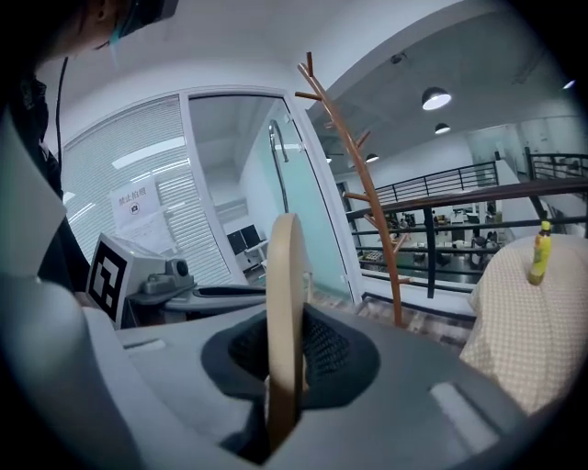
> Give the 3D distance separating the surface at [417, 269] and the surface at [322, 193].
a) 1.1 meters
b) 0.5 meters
a)
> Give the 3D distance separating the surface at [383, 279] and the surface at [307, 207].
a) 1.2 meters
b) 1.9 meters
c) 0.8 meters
a)
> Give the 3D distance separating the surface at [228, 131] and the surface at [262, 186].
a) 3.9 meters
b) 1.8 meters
b)
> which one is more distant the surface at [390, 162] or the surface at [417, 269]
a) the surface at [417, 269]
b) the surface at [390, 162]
b)
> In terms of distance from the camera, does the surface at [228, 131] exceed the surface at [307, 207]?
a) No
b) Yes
b)
